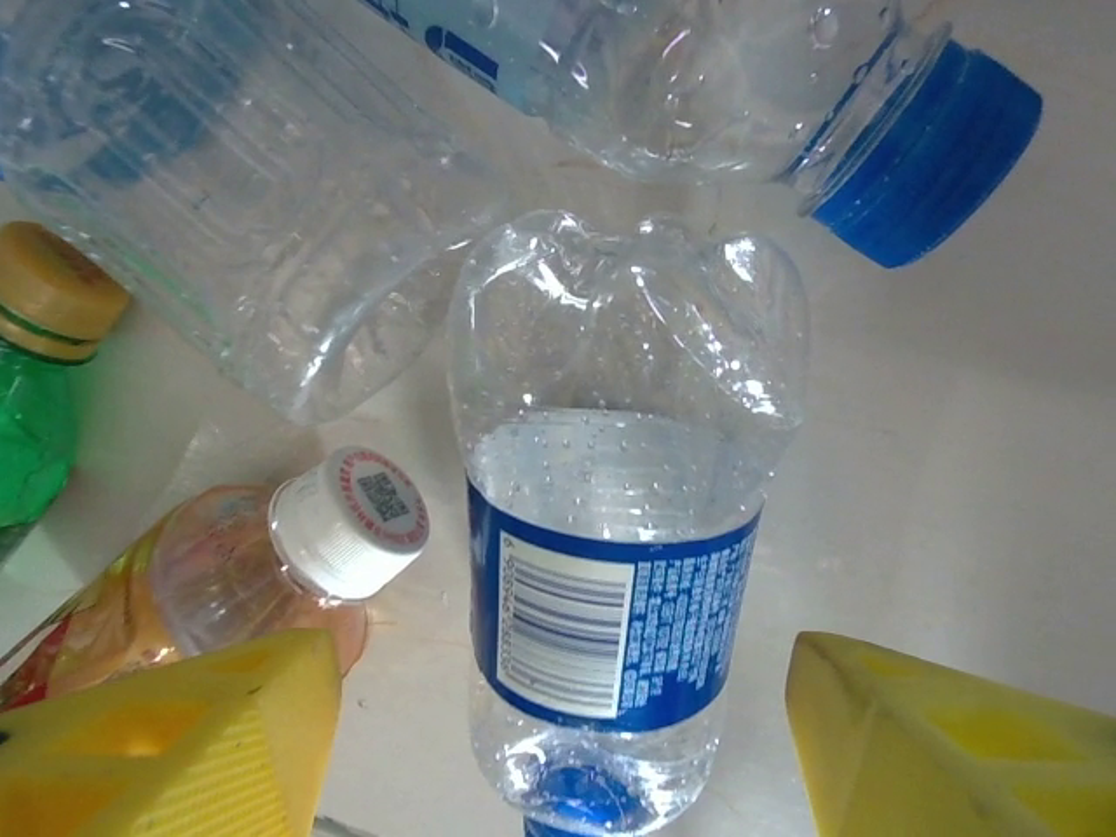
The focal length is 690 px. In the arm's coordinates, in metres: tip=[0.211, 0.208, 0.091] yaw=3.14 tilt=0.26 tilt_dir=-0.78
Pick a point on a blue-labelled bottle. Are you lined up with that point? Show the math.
Blue-labelled bottle: at (611, 595)
Going straight down, the gripper lands at: (587, 586)
Offset right in the image ≈ 0.004 m
Offset up in the image ≈ -0.001 m
Image right, in the arm's axes = (cos(yaw), sin(yaw)) = (cos(3.14), sin(3.14)) = (-1.000, 0.002)
Image up, in the arm's axes = (-sin(yaw), cos(yaw)) = (-0.002, -1.000)
Move = offset right · image right + offset up · image up = 0.004 · (-1.000, 0.002) + (-0.001) · (-0.002, -1.000) = (-0.004, 0.001) m
Target = tip + move = (0.211, 0.208) + (-0.004, 0.001) = (0.207, 0.209) m
Distance to move = √((-0.004)² + 0.001²) = 0.004 m
Lined up (within 0.02 m)? 0.004 < 0.02, so yes
